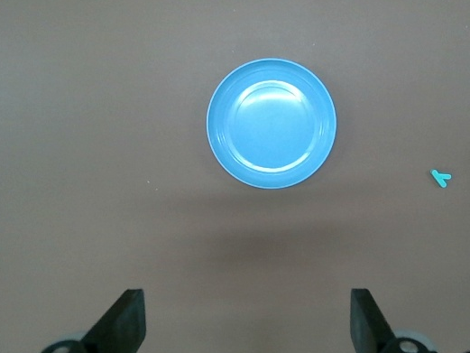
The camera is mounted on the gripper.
the blue plate seen at [271, 110] left-right offset from the gripper axis:
Right: 10 millimeters
EE-frame vertical error the blue plate seen at [271, 110]:
Up: 112 millimeters
the blue plate seen at [271, 110] forward offset from fingertips along the tool axis:
393 millimeters
